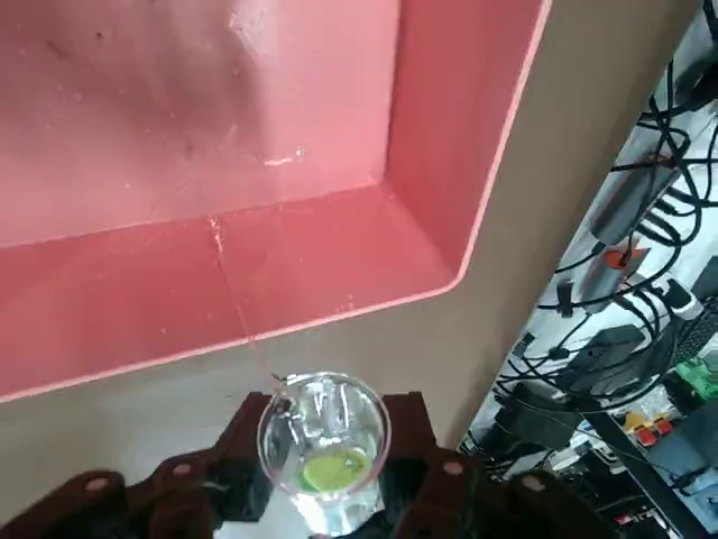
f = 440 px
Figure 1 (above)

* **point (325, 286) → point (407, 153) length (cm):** 10
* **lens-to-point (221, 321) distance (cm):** 23
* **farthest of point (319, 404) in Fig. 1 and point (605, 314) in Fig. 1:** point (605, 314) in Fig. 1
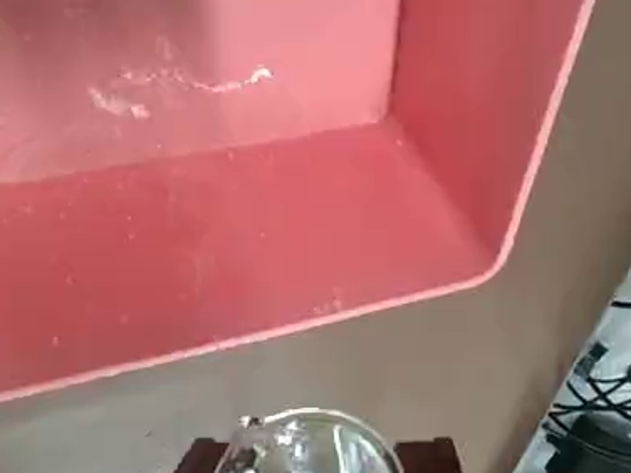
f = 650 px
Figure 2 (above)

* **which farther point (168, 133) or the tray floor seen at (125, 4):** point (168, 133)
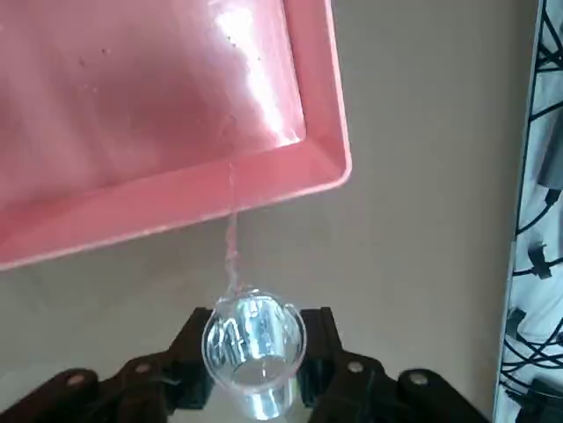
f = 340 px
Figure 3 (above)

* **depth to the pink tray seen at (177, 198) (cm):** 27
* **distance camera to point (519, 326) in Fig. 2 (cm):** 51
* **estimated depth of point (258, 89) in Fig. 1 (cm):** 24
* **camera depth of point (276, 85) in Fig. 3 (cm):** 30
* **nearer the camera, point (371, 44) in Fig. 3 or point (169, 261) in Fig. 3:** point (371, 44) in Fig. 3
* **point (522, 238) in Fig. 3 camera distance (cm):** 43
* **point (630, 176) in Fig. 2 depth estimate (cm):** 42
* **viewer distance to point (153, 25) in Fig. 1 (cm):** 20
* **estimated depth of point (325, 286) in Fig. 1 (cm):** 25
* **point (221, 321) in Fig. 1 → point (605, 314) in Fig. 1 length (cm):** 64
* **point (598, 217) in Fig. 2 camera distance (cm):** 44
